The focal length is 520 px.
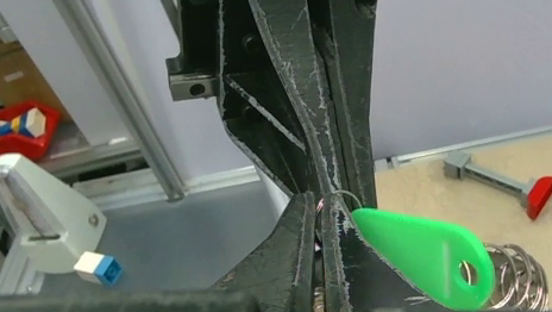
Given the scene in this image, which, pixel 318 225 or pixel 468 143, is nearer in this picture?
pixel 318 225

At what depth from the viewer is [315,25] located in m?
0.162

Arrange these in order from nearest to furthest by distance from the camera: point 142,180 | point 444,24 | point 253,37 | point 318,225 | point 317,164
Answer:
1. point 318,225
2. point 317,164
3. point 253,37
4. point 444,24
5. point 142,180

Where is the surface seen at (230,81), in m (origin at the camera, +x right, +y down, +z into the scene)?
(-0.016, -0.027, 0.190)

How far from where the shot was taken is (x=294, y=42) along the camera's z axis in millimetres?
154

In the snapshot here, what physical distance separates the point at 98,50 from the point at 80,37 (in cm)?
2.9

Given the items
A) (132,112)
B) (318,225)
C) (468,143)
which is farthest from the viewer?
(468,143)

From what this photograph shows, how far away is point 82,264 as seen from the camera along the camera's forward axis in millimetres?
817

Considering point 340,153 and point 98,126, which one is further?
point 98,126

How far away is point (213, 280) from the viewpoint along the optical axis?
0.772 metres

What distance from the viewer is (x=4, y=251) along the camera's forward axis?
2.099 meters

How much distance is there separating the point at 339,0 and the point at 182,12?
0.061 metres

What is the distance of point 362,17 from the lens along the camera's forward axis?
0.160 m

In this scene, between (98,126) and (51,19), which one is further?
(98,126)

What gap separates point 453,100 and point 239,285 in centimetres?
81.8

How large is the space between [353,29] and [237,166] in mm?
771

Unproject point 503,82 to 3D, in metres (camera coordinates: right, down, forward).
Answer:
(0.373, -0.120, 0.810)

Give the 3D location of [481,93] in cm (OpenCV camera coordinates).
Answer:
(34.0, -10.4, 82.5)

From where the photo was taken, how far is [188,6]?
185mm

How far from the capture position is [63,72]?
3.259ft

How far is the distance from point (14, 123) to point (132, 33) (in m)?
0.535

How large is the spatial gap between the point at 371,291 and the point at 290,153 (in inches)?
4.08

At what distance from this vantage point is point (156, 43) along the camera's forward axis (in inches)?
31.32
